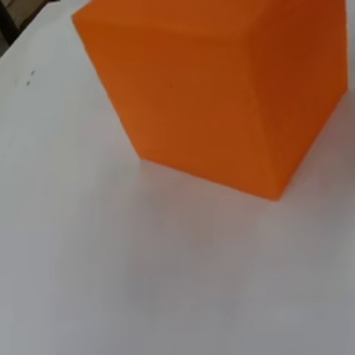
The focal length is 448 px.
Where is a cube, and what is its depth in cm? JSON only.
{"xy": [221, 89], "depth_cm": 10.2}
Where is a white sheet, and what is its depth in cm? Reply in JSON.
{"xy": [177, 281], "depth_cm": 11.4}
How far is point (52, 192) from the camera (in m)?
0.149
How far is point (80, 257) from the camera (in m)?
0.127
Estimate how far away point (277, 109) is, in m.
0.108
